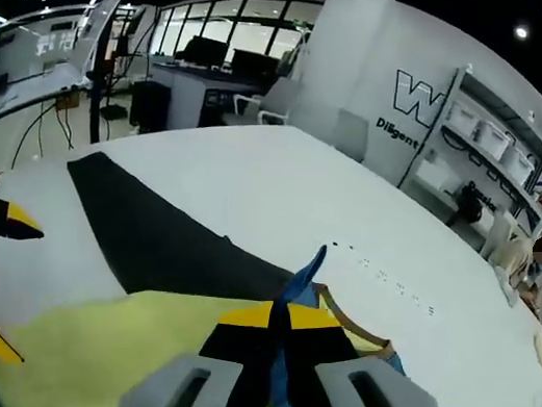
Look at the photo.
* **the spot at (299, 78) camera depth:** 2.121 m.
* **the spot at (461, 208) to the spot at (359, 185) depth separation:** 0.721 m.
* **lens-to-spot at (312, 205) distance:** 0.431 m.
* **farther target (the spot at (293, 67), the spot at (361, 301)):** The spot at (293, 67).
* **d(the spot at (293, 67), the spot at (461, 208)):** 2.162 m.
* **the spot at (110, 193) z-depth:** 0.265 m.
